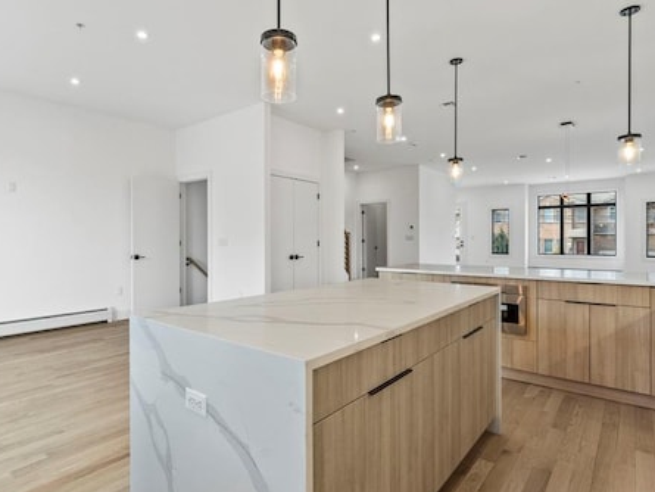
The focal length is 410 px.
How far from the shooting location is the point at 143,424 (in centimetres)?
145

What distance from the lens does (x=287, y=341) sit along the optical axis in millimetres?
1193

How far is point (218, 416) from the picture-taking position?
1189 mm

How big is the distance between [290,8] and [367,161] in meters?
5.87

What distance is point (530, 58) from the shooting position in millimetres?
3917

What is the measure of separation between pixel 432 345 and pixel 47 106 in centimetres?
557

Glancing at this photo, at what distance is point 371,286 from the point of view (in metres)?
2.58

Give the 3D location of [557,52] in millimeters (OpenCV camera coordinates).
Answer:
(2044, -1728, 3792)

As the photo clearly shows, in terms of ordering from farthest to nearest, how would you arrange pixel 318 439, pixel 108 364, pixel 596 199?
pixel 596 199
pixel 108 364
pixel 318 439

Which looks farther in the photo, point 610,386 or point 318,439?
point 610,386

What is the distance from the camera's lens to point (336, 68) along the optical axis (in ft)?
13.5

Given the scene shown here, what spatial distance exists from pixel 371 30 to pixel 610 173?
967 cm

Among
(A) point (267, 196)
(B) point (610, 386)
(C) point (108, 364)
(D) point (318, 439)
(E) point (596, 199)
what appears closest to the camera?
(D) point (318, 439)

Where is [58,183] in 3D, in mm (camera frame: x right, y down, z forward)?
(-3446, -794, 5065)

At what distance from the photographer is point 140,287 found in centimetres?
576

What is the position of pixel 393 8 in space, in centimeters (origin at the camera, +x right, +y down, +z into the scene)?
(47, -173, 304)

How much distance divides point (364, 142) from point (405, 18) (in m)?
3.95

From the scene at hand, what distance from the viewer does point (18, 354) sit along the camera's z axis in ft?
13.1

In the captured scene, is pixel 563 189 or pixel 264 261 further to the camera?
pixel 563 189

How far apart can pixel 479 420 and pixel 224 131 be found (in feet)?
15.6

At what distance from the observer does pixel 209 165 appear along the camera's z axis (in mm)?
5796

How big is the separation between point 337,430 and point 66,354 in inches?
156

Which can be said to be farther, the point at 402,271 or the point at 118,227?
the point at 118,227
